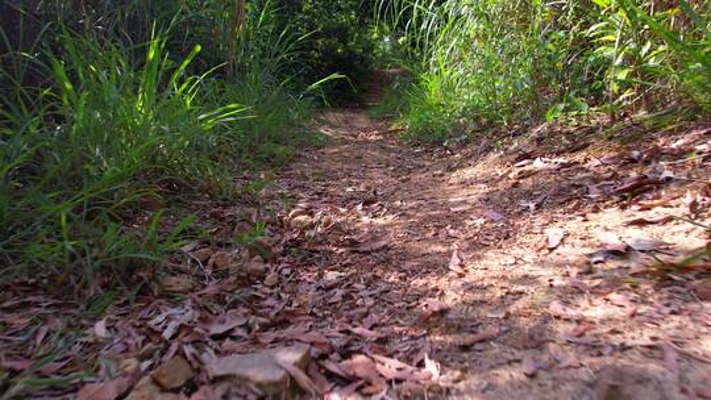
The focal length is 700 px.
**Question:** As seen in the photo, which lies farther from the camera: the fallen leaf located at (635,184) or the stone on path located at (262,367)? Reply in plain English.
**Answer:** For the fallen leaf located at (635,184) versus the stone on path located at (262,367), the deeper object is the fallen leaf.

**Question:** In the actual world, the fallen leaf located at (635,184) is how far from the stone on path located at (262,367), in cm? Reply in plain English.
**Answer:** The stone on path located at (262,367) lies at a distance from the fallen leaf located at (635,184) of about 94cm.

